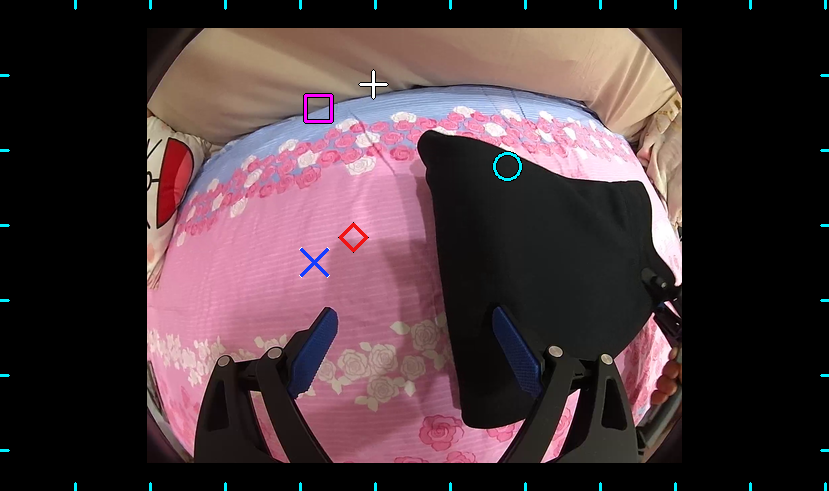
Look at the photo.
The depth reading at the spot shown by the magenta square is 11 inches.
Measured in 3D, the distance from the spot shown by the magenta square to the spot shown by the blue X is 12 inches.
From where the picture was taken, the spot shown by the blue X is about 7 inches away.
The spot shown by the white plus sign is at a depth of 10 inches.
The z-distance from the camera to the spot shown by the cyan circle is 6 inches.
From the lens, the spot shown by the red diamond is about 7 inches away.
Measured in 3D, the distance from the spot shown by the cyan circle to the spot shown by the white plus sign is 11 inches.
